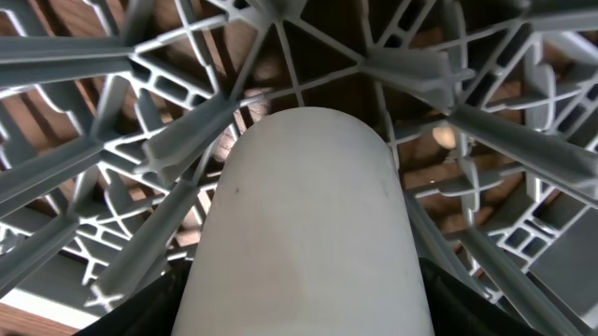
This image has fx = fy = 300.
In camera coordinates, the rack lattice near <94, 159> has a depth of 156 mm.
In camera coordinates, the spot at pixel <421, 23> has a depth of 141 mm.
In this image, the depth of the bowl near <304, 215> is roughly 73 mm.
In the real scene, the bowl near <304, 215> and the rack lattice near <94, 159> are separated by 137 mm, point to point.
The spot at pixel <110, 319> lies at roughly 63 mm from the camera.
Between the spot at pixel <334, 266> and the spot at pixel <343, 141>, the distance is 40 mm.
